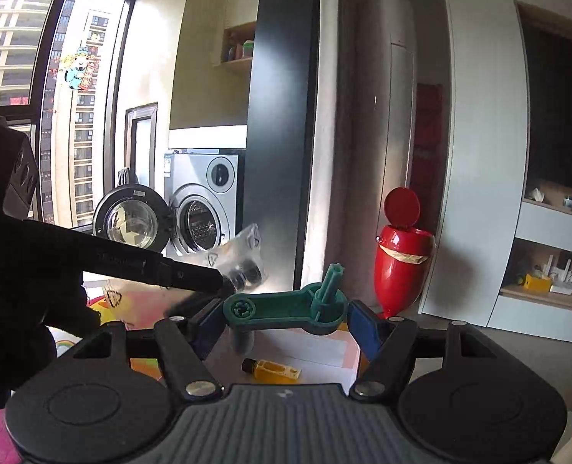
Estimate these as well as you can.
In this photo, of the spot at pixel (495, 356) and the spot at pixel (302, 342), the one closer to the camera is the spot at pixel (495, 356).
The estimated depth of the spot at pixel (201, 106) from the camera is 1.75 m.
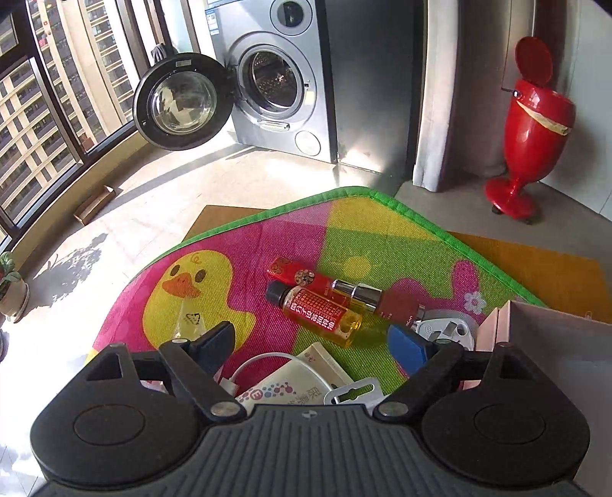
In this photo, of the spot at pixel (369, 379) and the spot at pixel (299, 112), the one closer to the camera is the spot at pixel (369, 379).
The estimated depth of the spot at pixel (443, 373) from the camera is 0.07 m.
